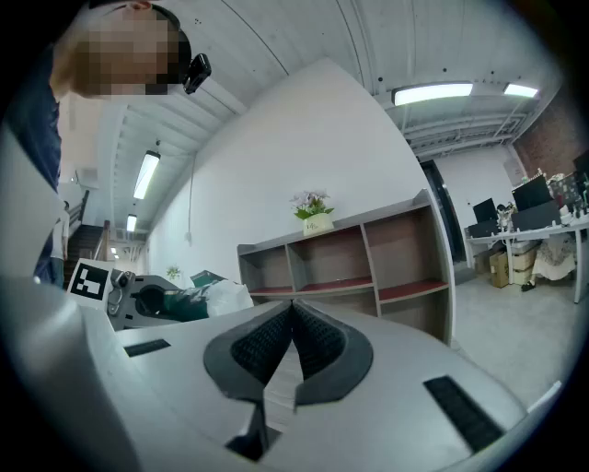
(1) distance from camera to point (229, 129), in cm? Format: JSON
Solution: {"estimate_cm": 123.3}
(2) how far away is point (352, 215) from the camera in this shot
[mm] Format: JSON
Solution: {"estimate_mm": 591}
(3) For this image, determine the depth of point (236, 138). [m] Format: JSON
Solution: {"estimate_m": 1.124}
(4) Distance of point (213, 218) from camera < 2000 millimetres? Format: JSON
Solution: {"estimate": true}
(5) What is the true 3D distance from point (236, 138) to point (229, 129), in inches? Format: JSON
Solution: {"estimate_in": 11.7}
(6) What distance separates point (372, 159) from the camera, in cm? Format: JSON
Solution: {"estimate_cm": 56.8}
